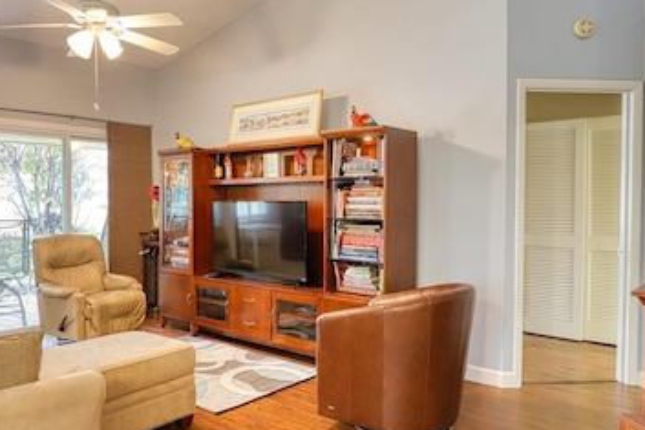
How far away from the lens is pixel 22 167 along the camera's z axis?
4.82m

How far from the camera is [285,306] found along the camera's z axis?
167 inches

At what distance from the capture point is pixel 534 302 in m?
5.13

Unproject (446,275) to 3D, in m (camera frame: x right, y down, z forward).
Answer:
(0.88, 0.44, 3.93)

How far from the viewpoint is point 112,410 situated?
2362mm

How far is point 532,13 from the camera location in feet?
11.9

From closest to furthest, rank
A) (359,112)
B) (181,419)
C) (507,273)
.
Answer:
(181,419), (507,273), (359,112)

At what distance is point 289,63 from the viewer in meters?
4.79

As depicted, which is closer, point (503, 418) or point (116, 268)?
point (503, 418)

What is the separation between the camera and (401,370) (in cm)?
265

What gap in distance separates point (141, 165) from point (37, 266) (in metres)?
1.87

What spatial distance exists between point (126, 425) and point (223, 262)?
93.9 inches

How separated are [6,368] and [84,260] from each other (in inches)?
131

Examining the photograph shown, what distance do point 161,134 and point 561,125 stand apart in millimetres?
4123

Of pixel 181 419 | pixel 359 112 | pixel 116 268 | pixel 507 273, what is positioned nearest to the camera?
pixel 181 419

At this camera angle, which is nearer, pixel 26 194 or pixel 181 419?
pixel 181 419

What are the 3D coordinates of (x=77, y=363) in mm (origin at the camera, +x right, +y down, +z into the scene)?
(-1220, 735, 2410)

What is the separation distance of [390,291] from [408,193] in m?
0.75

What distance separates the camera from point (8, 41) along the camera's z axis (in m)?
4.58

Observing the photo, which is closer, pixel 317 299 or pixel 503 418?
pixel 503 418

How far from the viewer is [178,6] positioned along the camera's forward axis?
4.69 metres

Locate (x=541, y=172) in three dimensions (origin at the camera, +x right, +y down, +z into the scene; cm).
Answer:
(197, -39, 505)

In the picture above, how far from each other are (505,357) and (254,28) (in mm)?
3635
